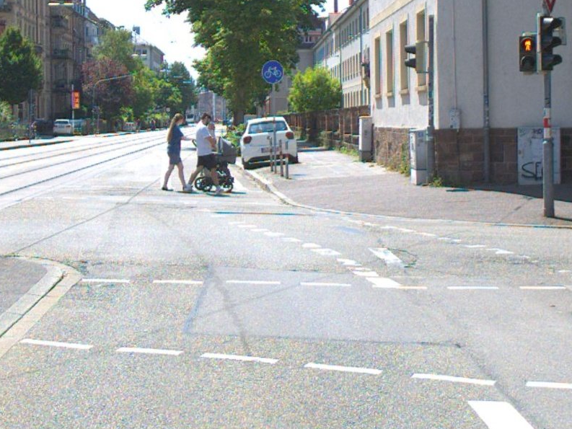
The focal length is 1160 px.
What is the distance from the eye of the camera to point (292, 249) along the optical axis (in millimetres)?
13709

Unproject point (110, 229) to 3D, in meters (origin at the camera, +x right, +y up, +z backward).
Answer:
(-2.43, -0.20, -16.07)

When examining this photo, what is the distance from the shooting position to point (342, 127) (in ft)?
145

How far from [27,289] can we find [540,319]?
4.42 meters

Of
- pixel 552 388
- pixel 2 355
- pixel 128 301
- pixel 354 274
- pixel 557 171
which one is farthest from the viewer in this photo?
pixel 557 171

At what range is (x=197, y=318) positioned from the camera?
9.20 meters

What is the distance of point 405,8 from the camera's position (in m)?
27.7

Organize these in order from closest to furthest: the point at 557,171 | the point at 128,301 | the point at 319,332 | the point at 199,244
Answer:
the point at 319,332 < the point at 128,301 < the point at 199,244 < the point at 557,171

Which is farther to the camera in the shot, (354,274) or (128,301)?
(354,274)

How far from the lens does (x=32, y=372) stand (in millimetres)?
7178

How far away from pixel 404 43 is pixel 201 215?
11.2 m

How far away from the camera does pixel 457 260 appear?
42.6ft

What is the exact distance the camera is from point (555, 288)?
11.1 meters

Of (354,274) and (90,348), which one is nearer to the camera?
(90,348)

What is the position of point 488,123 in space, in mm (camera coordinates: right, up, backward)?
(3985, 1704, -22967)

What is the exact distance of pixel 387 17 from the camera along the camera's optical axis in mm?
30957

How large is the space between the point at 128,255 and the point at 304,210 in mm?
7744

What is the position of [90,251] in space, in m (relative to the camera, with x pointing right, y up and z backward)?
(-2.22, -0.40, -13.25)

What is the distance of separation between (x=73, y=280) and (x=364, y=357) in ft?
13.6

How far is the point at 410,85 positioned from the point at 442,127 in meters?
3.98

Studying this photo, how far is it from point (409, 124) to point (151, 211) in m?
9.77

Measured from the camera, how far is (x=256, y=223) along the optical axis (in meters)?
17.1
